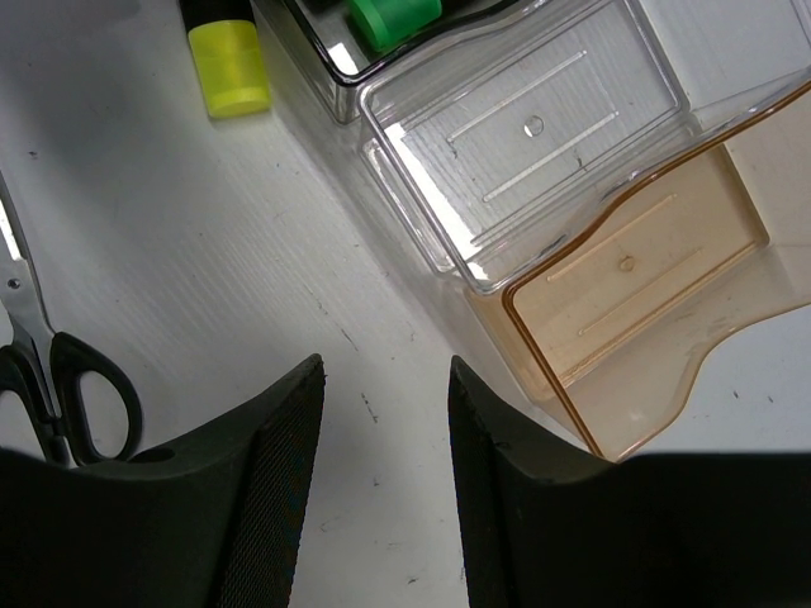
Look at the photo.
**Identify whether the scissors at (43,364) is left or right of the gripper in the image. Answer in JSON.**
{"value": "left"}

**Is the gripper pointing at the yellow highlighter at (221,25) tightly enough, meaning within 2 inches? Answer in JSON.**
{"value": false}

